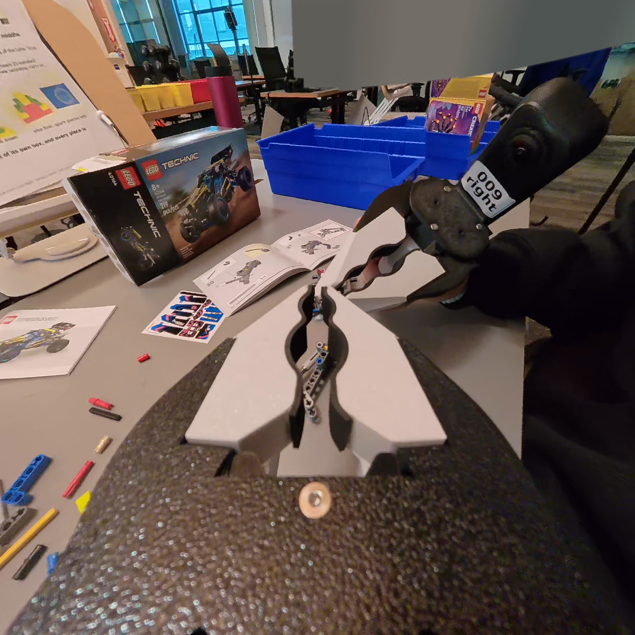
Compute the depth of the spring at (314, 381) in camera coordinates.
0.234 m
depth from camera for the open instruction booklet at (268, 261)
0.369 m
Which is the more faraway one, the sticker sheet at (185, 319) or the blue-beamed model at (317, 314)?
the sticker sheet
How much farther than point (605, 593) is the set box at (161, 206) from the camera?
0.208 m
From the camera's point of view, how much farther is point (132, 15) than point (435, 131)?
4.151 m
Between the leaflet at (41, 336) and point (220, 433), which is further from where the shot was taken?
the leaflet at (41, 336)
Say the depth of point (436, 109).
0.682 m
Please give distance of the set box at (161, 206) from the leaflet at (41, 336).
0.205 m
